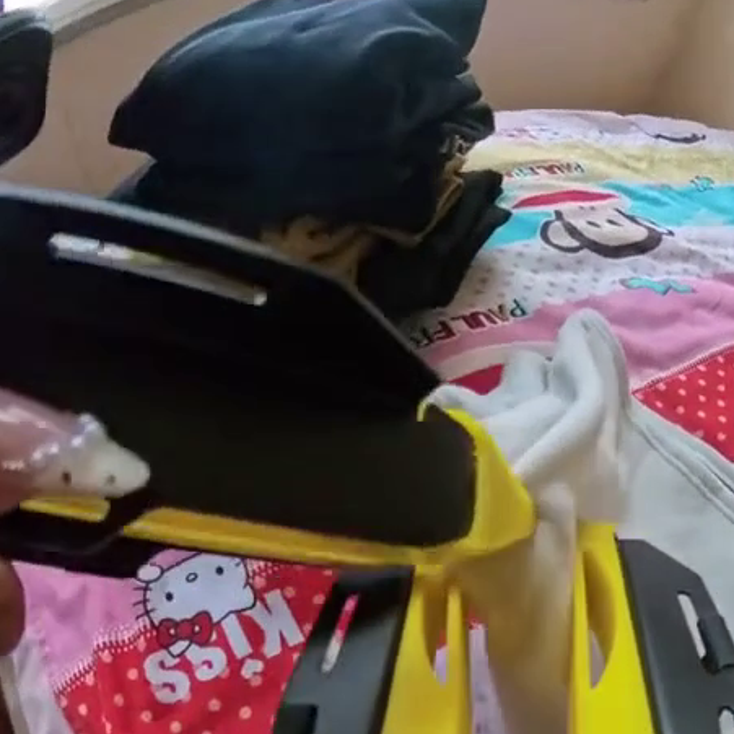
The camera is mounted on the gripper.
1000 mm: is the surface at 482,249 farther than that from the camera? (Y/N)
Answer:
N.
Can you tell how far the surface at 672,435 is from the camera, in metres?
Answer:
0.288 m.
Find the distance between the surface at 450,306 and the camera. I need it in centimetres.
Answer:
44.2 cm.
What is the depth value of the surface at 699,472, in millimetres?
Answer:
264 mm.
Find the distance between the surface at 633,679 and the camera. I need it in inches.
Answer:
2.1 in.
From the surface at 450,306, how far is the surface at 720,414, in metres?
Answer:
0.276 m.
